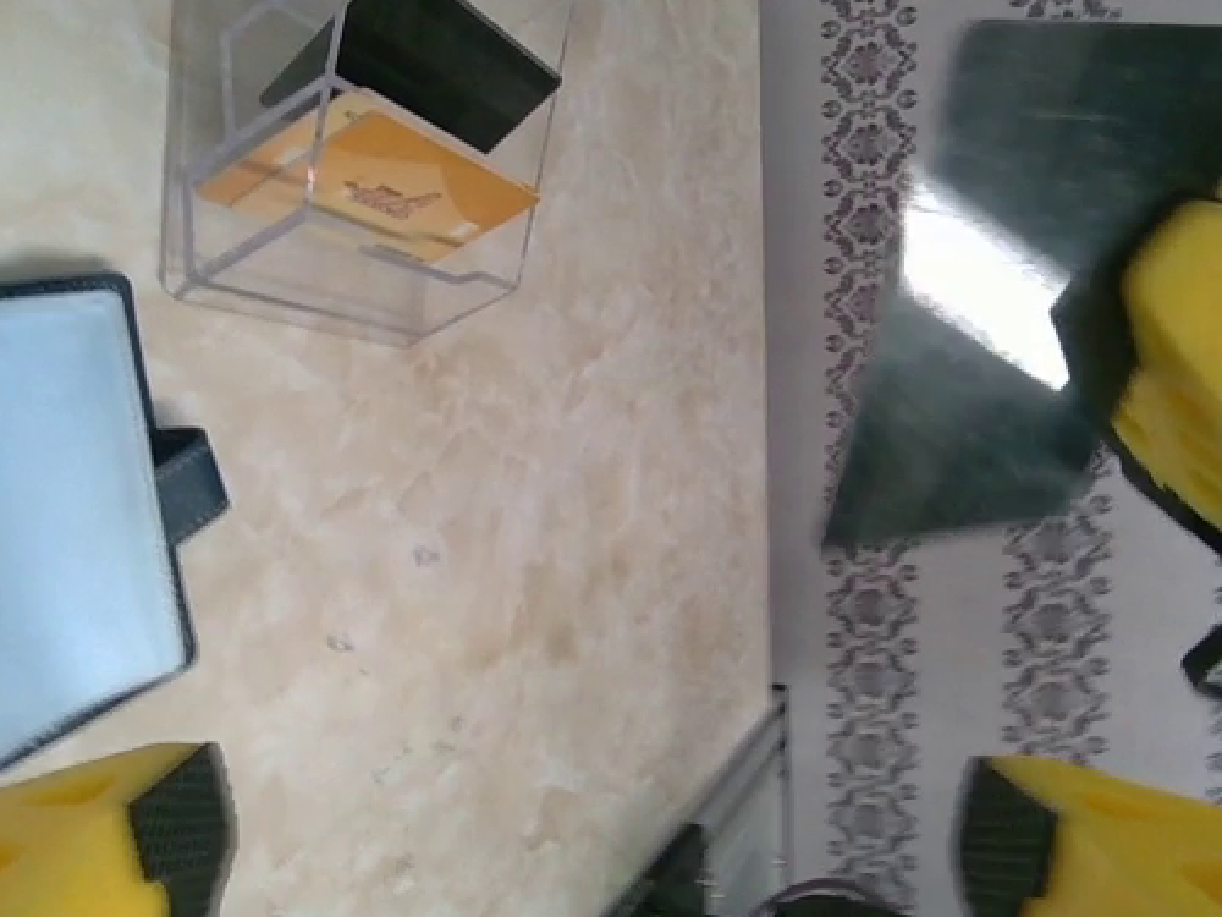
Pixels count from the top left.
Prompt: Look at the black card at (431, 47): is the glossy dark grey card at (1017, 292) to its left or its right in the photo?
Response: right

Prompt: Starting at the glossy dark grey card at (1017, 292) in the picture, would you move down or up to reach the black card at (431, 47)?
Response: up

Prompt: The orange-gold credit card at (370, 179) doesn't move. Which way, right or left, does the glossy dark grey card at (1017, 292) need to travel in the image to reach it?
Response: left

